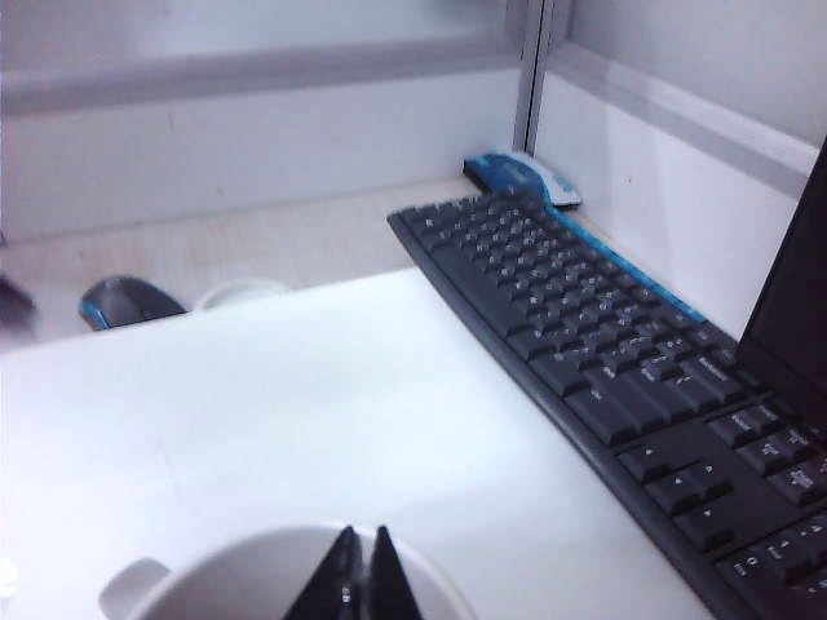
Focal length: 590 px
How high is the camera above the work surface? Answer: The camera is at 10.0 inches.
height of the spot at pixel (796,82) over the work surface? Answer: Its height is 5.6 inches.
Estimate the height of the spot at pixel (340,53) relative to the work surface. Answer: It's 4.0 inches up.
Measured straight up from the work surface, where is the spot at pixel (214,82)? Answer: It's 3.3 inches up.
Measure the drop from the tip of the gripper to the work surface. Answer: The tips are 6.6 inches up.
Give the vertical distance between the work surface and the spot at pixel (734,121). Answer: Its height is 4.1 inches.
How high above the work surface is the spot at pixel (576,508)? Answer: It's 0.0 inches up.
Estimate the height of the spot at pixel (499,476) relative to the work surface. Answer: Its height is 0.0 inches.
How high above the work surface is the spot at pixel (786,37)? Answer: It's 6.6 inches up.
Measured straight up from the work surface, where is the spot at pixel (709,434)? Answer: Its height is 0.9 inches.
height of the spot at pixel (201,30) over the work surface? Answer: Its height is 5.1 inches.
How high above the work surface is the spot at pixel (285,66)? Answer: Its height is 3.7 inches.
